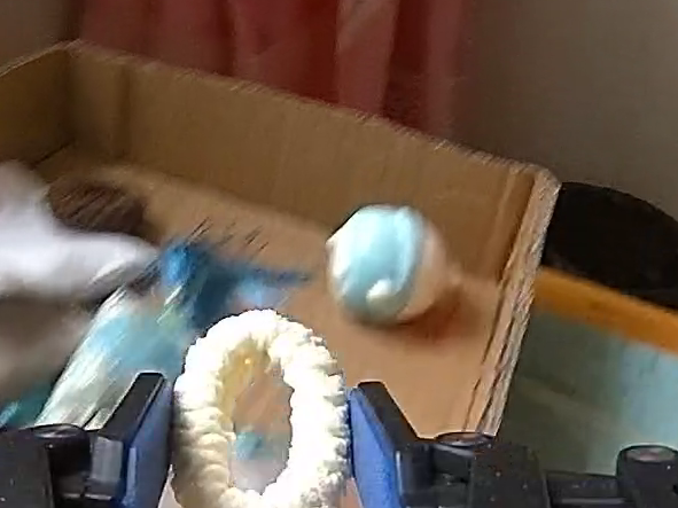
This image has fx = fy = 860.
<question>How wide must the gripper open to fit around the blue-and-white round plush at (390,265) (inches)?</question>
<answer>~2.0 in</answer>
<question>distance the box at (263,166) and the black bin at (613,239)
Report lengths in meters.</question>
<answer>~0.844 m</answer>
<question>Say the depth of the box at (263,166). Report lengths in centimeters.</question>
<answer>~42.3 cm</answer>
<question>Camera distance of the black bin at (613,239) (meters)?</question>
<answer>~1.110 m</answer>
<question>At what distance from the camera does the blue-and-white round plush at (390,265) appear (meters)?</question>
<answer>~0.343 m</answer>
